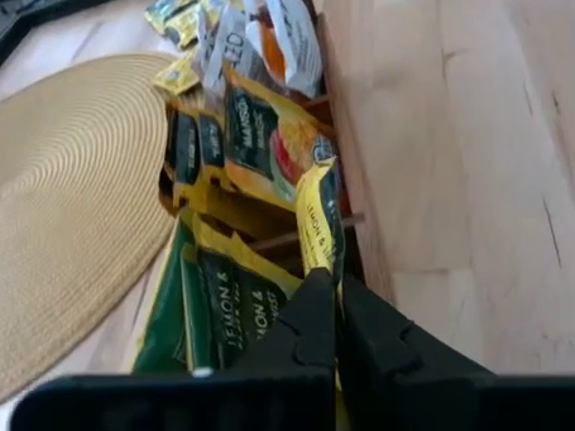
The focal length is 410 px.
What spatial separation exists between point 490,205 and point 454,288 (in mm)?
47

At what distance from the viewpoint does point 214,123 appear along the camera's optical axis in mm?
156

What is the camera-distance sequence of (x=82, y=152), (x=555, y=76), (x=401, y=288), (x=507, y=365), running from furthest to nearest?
(x=82, y=152), (x=555, y=76), (x=401, y=288), (x=507, y=365)

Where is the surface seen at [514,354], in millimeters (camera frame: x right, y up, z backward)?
(88, -54, -154)

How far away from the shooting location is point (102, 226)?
0.924 feet

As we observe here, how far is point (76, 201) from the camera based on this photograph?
30.9cm

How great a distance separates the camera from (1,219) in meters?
0.330

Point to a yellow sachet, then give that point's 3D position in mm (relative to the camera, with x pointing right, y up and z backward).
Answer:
(319,226), at (9, -3, -117)

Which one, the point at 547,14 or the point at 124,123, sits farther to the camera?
the point at 124,123

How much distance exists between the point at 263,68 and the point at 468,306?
0.137 meters

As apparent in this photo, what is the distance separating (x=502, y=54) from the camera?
9.73 inches

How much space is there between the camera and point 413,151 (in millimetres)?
228

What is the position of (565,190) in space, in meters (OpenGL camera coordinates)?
(0.129, 0.012, -0.184)

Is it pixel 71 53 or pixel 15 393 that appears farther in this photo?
pixel 71 53

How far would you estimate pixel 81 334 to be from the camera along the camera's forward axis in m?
0.234

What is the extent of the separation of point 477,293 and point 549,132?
0.099m

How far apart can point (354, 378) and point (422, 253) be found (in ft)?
0.402

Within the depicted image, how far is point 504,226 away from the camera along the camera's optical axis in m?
0.185
